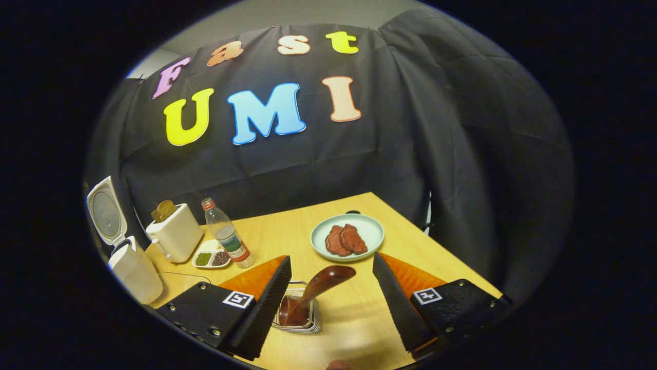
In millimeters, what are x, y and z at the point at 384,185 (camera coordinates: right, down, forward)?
(277, -12, 800)

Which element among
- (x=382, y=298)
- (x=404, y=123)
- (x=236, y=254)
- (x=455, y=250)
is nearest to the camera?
(x=382, y=298)

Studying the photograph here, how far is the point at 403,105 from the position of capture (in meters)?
0.69

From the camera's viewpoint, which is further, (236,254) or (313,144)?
(313,144)

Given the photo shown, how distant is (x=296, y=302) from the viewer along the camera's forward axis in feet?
0.55

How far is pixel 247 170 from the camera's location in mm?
706

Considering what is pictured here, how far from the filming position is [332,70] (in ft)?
2.12

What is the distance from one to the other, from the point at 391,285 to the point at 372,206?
51.8 centimetres

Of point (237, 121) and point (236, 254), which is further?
point (237, 121)

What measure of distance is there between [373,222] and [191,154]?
2.983 feet

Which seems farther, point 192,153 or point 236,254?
point 192,153

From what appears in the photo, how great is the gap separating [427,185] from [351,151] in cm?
43.1

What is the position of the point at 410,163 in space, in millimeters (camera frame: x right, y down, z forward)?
(401, -135, 741)

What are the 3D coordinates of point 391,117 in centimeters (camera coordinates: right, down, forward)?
(30.6, -39.1, 71.2)

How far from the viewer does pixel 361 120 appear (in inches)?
28.81

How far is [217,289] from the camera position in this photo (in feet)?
0.20

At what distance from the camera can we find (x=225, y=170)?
0.68 metres

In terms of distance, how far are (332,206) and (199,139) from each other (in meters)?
0.76

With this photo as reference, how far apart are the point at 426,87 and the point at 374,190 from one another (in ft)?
2.27

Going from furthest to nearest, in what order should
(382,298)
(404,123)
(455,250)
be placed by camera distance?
(404,123) > (455,250) > (382,298)

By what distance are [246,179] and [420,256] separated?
0.76 metres

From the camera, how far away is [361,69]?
0.65 meters

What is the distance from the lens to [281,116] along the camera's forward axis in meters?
0.68
